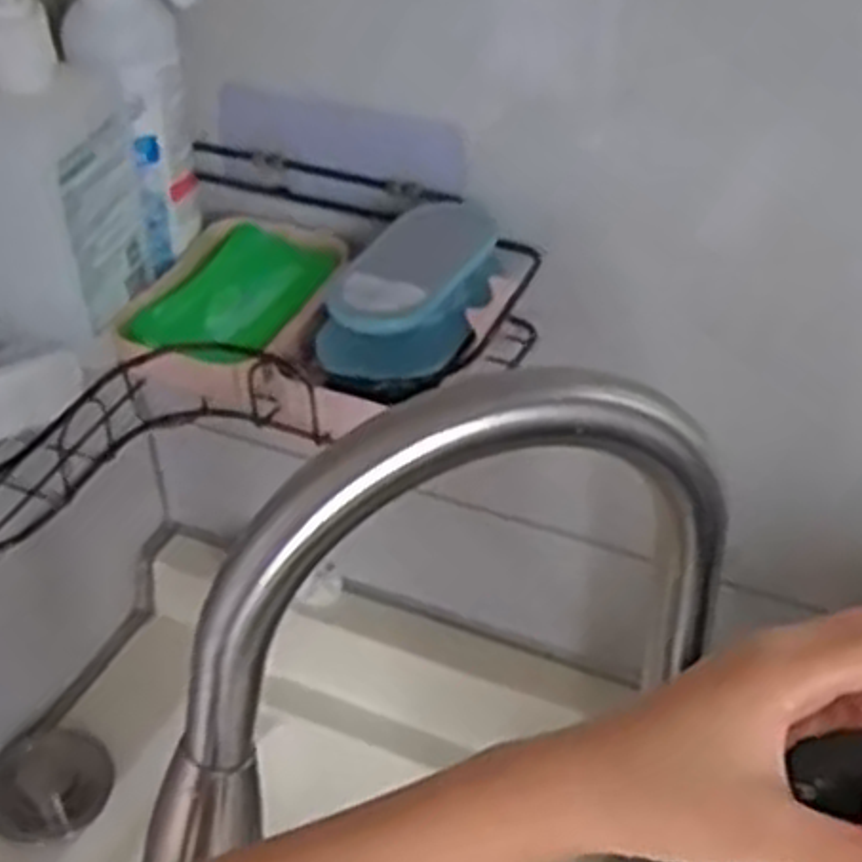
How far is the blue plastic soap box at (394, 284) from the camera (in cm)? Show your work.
Edge pixels: (332, 378), (493, 218)
Physical size ≈ 10.5 cm
Size in the image = √((493 - 332)² + (378 - 218)²) = 227 px
Focal length ≈ 1250 px
Distance = focal length × physical size / size in the image = 1250 × 10.5 / 227 = 57.8 cm
